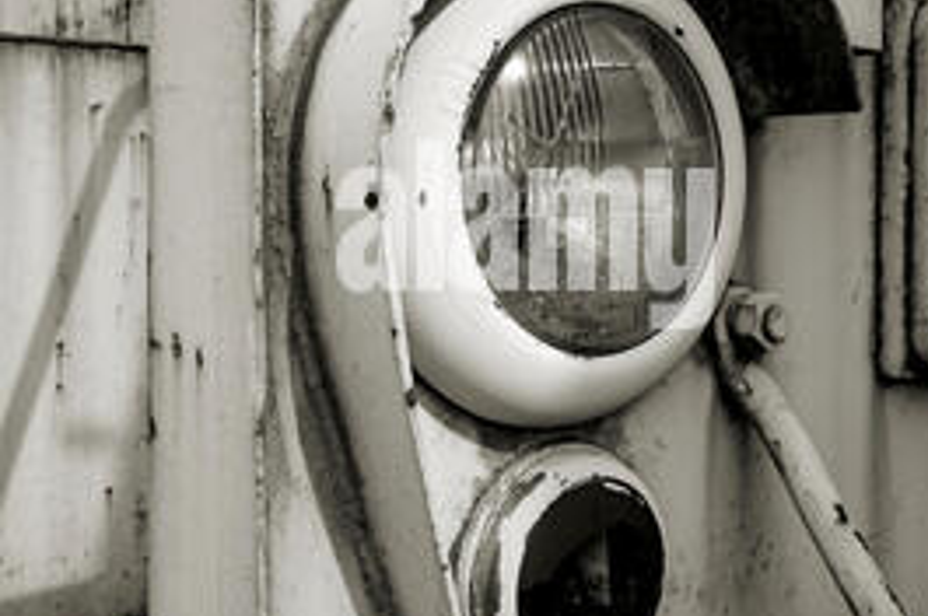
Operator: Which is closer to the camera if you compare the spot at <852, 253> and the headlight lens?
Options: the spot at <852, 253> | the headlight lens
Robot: the headlight lens
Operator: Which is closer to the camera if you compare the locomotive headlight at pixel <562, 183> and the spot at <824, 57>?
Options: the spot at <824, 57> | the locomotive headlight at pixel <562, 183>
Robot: the locomotive headlight at pixel <562, 183>
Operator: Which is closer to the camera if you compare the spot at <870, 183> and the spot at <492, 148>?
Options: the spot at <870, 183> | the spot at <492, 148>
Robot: the spot at <492, 148>
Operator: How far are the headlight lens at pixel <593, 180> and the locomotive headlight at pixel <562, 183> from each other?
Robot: 0.019 m
